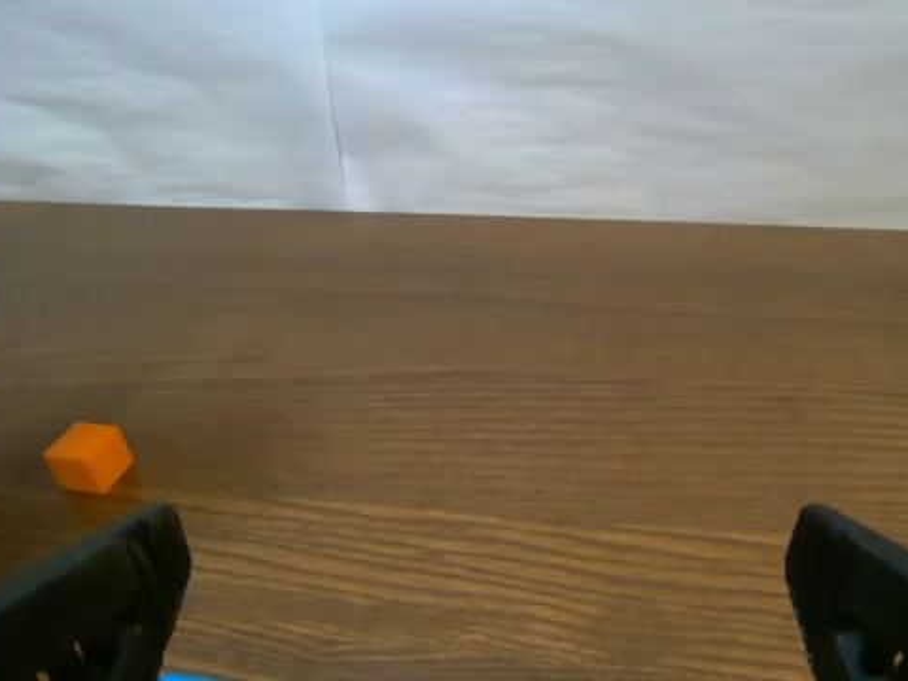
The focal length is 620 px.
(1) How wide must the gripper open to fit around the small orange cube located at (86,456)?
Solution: ~42 mm
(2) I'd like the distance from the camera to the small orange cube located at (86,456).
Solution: ~322 mm
